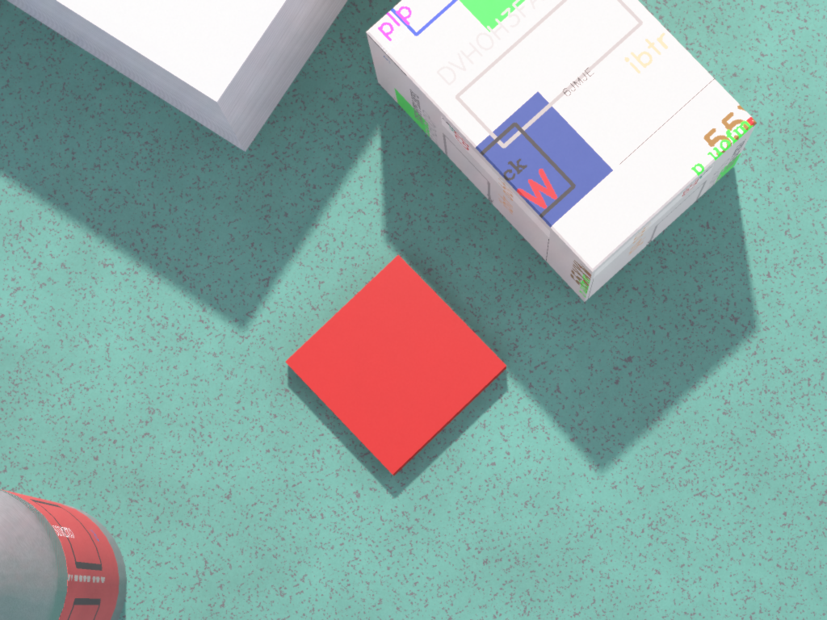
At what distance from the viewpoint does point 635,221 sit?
0.667 metres

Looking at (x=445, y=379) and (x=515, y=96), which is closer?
(x=515, y=96)

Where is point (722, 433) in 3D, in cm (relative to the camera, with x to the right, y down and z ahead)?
(11.6, 4.6, 72.2)

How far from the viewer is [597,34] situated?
678 millimetres

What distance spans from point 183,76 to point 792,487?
27.0cm

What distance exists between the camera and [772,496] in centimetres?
71.8

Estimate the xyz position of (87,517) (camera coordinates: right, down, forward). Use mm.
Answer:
(-121, 77, 713)

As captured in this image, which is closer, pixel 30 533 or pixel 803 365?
pixel 30 533

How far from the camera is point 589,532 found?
0.719 metres

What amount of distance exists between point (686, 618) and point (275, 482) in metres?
0.161

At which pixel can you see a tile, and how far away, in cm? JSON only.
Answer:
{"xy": [396, 365], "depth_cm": 72.3}

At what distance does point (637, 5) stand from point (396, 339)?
0.502 ft

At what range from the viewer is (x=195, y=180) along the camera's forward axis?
0.746 m

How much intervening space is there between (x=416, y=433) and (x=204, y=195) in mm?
125

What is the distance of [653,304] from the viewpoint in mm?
731

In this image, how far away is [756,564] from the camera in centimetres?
71.4

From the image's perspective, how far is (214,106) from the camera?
688mm

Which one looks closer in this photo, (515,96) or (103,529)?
(515,96)
